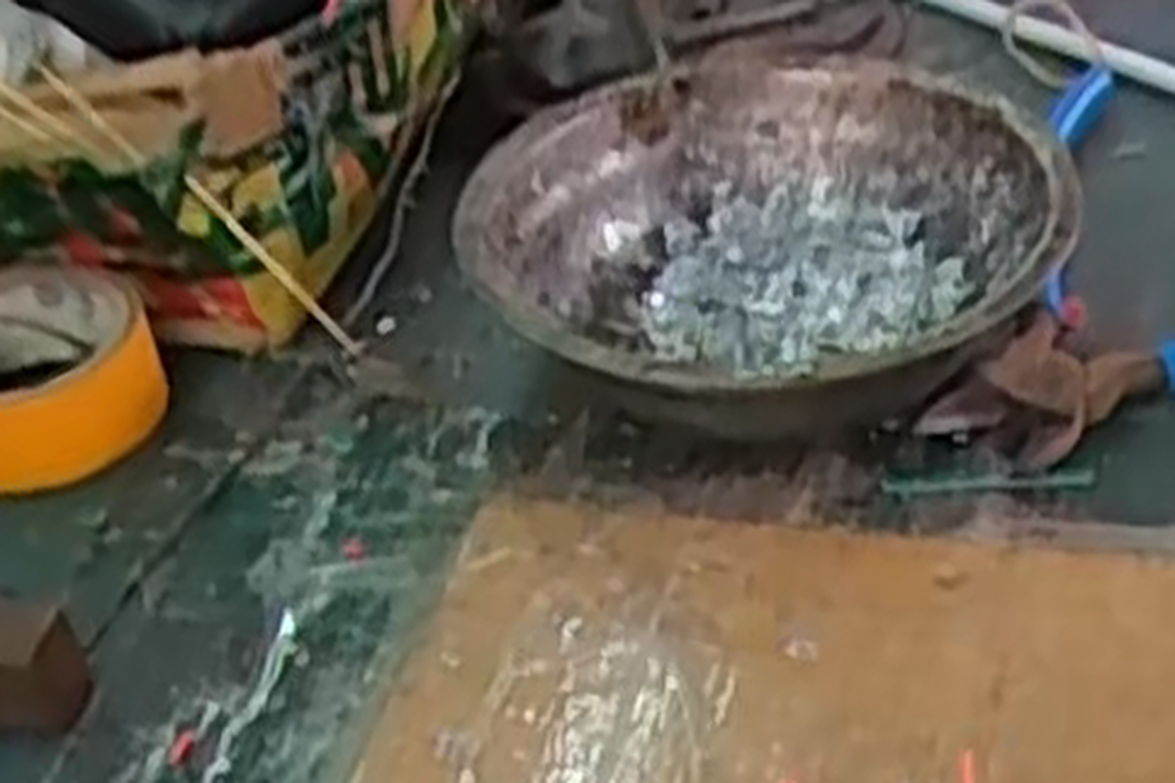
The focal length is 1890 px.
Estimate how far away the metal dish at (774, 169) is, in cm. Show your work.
Edge pixels: (451, 219), (1076, 219)
Real size ≈ 13.4 cm
Apparent size = 1076 - 451 = 625 px
Depth = focal length * real size / apparent size = 1890 * 13.4 / 625 = 40.5 cm
